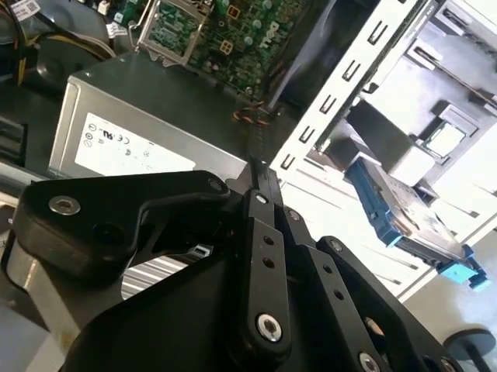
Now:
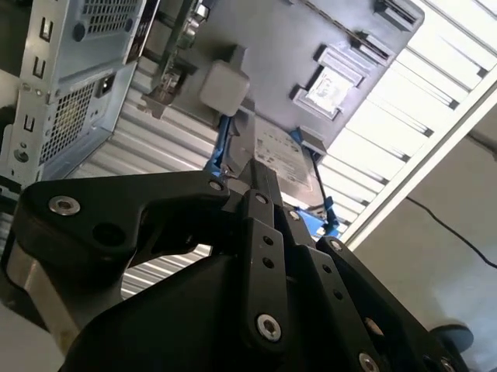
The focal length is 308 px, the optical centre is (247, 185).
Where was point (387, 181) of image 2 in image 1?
[477, 214]
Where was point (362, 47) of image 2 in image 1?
[486, 105]
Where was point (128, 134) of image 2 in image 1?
hidden
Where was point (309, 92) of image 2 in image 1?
[425, 142]
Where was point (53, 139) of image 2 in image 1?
hidden
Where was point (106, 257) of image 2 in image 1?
on the gripper
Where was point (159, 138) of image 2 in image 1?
hidden
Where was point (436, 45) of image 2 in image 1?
out of view
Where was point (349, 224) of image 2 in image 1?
hidden
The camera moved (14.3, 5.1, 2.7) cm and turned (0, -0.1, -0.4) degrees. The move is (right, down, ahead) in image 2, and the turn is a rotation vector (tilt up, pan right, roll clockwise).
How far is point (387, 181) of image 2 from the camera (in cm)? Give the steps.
Match in image 1: (477, 214)
Lens distortion: small
With the camera's turn undone = (477, 214) rotated by (0, 0.1, 0.4) degrees = (478, 216)
Parallax in x = 478 − 387 = 91 px
Pixels from centre = 478 − 247 = 231 px
Depth = (focal length × move right − pixels from centre × move ahead) ÷ parallax = (308 × 14.3 − 231 × 2.7) ÷ 91 = (4404.4 − 623.7) ÷ 91 = 3780.7 ÷ 91 = 41.5 cm
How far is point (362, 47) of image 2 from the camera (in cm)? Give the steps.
Match in image 1: (486, 105)
Lens distortion: small
With the camera's turn undone = (486, 105) rotated by (0, 0.1, 0.4) degrees = (487, 107)
Parallax in x = 487 − 362 = 125 px
Pixels from centre = 487 − 247 = 240 px
Depth = (focal length × move right − pixels from centre × move ahead) ÷ parallax = (308 × 14.3 − 240 × 2.7) ÷ 125 = (4404.4 − 648) ÷ 125 = 3756.4 ÷ 125 = 30.1 cm
